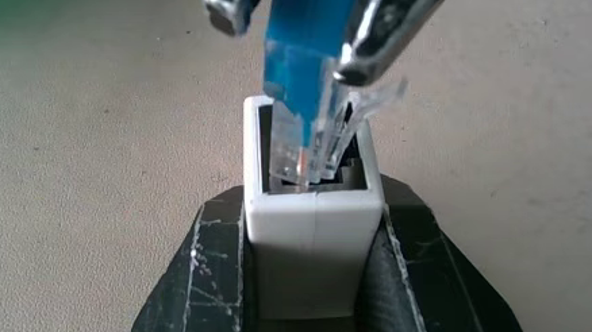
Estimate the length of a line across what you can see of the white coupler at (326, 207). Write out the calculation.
True size ≈ 1.8 cm
Endpoints: (245, 207), (385, 207)
Apparent size = 385 - 245 = 140 px
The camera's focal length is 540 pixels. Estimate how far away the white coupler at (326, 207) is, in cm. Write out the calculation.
Depth = focal length * true size / apparent size = 540 * 1.8 / 140 = 6.9 cm
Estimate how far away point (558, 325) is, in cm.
8.8
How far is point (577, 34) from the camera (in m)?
0.131
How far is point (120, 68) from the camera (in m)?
0.124
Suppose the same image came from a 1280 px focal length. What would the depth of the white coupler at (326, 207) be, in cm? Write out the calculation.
Depth = focal length * true size / apparent size = 1280 * 1.8 / 140 = 16.5 cm
